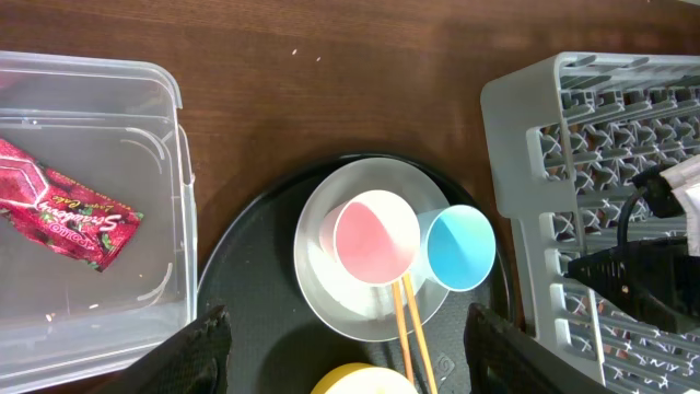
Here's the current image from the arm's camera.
> Estimate the gripper-frame move that brings the fingertips to the shallow black tray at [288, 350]. Report lengths in mm. Roughly is fine. Digits only. Count right and down and forward as positive.
(-60, +212, +172)
> how far from the red wrapper are the gripper tips right now
Report lengths in mm. Roughly is fine. Digits only.
280
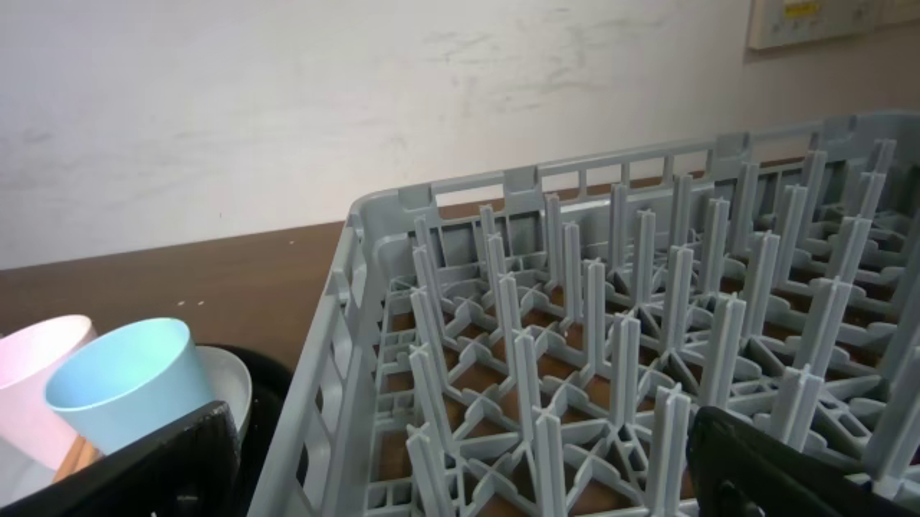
> how far from the blue cup are the gripper tips right now
Report lengths in mm. Roughly is fine. Digits only.
289
